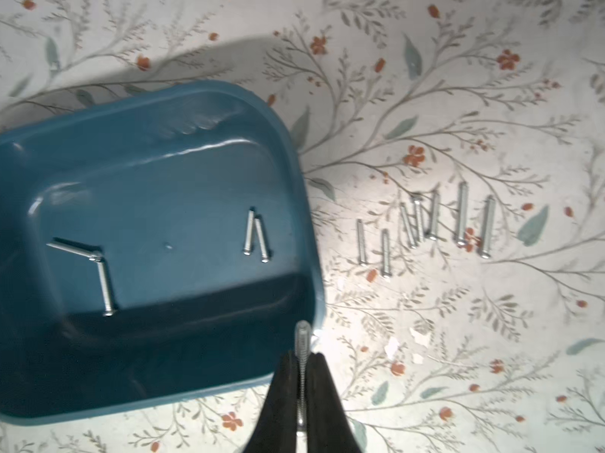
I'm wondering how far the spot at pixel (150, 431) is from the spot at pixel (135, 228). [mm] about 178 millimeters
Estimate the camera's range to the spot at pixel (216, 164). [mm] about 203 millimeters
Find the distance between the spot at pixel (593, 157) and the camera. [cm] about 18.8 centimeters
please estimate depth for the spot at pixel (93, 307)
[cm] about 22.2 centimeters
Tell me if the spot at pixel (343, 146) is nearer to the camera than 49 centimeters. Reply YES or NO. YES
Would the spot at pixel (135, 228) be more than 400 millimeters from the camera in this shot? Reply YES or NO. NO
